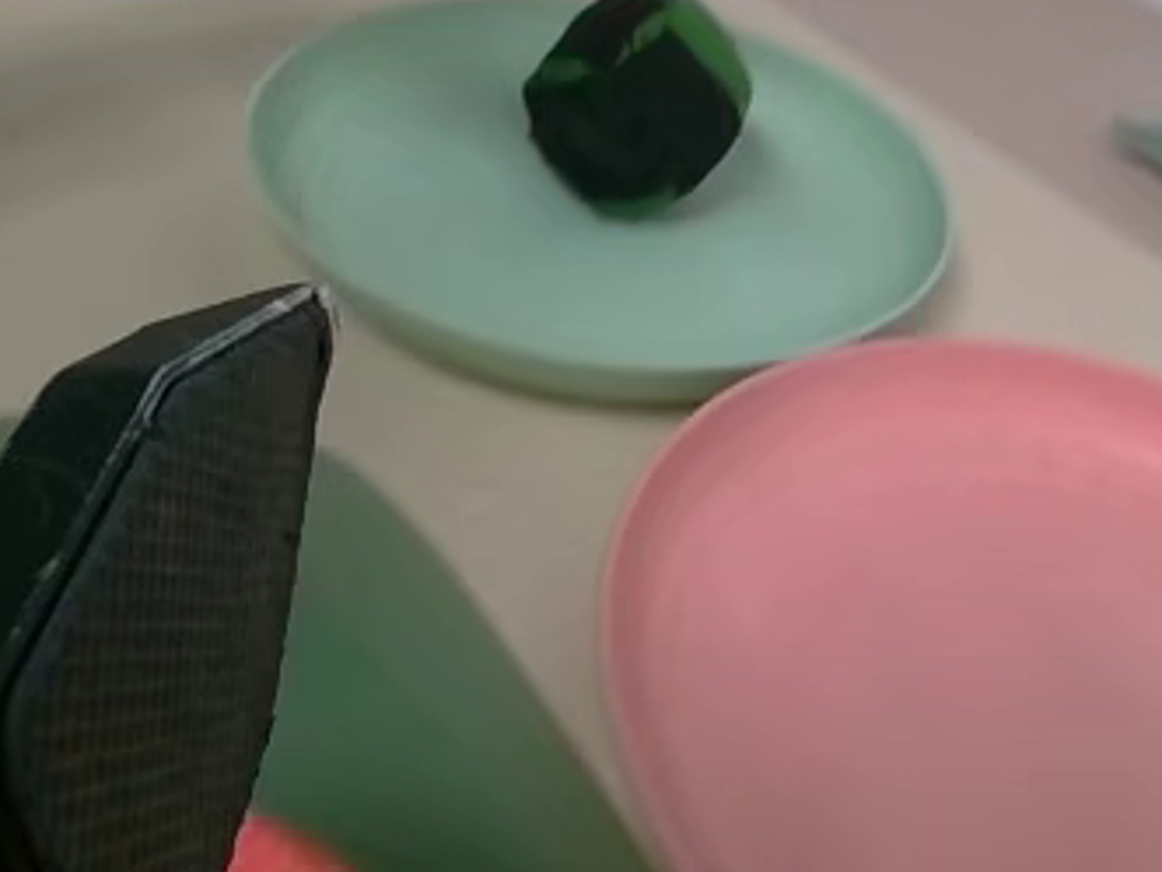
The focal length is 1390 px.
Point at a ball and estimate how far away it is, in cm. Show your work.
Pixel: (642, 99)
Edge pixels: (559, 177), (715, 21)
Apparent span = sqrt((715 - 559)^2 + (177 - 21)^2) = 221 px
Physical span: about 6.2 cm
Distance = focal length * physical span / apparent span = 1390 * 6.2 / 221 = 39.0 cm
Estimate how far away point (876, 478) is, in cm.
31.1
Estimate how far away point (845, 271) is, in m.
0.38
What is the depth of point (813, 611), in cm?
27.6
